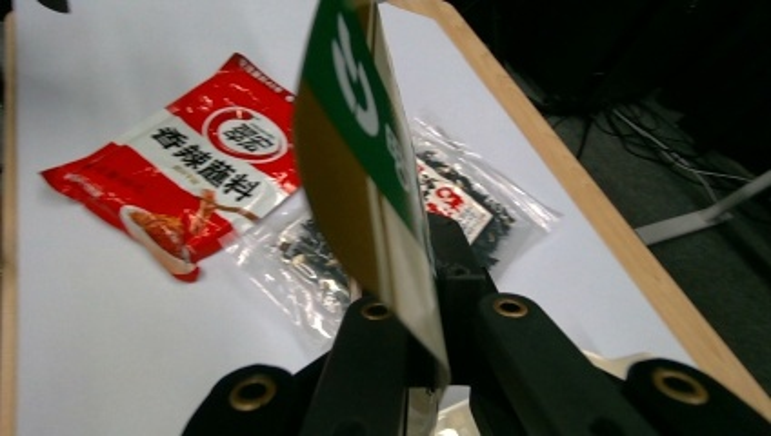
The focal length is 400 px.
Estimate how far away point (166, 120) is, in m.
0.370
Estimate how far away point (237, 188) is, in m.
0.346
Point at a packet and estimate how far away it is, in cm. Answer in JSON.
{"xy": [193, 175], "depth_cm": 34.5}
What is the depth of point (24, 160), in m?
0.331
